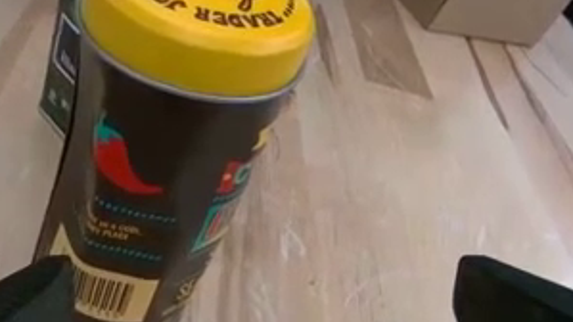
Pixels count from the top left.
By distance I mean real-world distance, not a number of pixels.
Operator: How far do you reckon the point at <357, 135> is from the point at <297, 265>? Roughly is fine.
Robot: About 10 cm, straight-line.
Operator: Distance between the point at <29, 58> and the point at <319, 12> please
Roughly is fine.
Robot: Roughly 20 cm in a straight line.
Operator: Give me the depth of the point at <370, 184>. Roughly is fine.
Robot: 29 cm.
